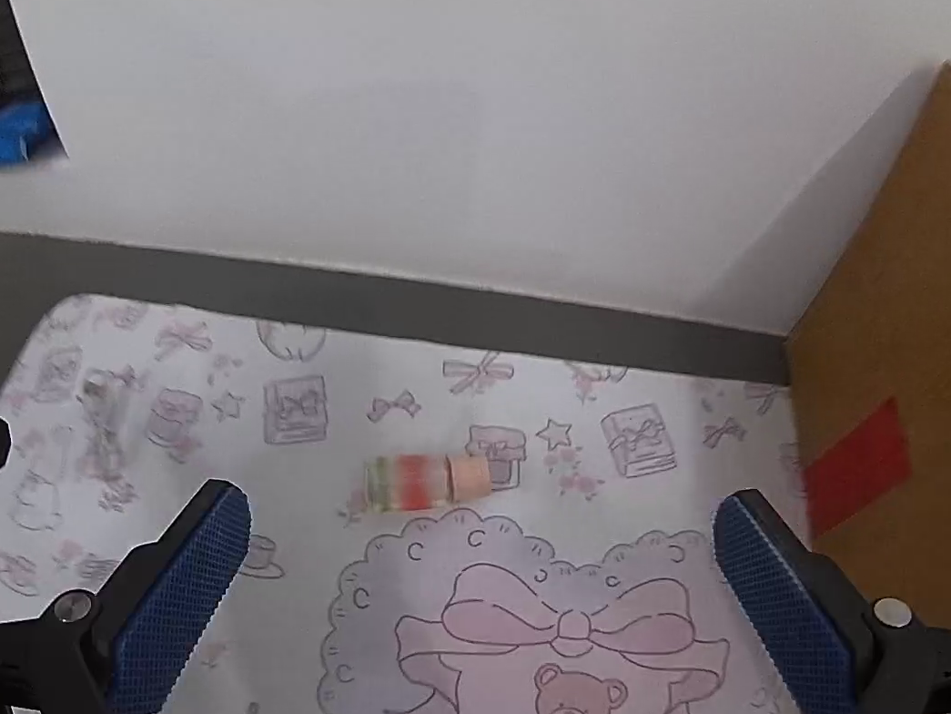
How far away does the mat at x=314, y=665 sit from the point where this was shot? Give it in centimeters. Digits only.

21.7

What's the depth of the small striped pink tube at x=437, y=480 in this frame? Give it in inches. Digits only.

10.2

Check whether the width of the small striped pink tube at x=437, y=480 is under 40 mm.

Yes.

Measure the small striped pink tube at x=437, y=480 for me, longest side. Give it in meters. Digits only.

0.062

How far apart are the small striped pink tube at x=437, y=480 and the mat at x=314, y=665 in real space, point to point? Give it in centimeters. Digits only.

10.9

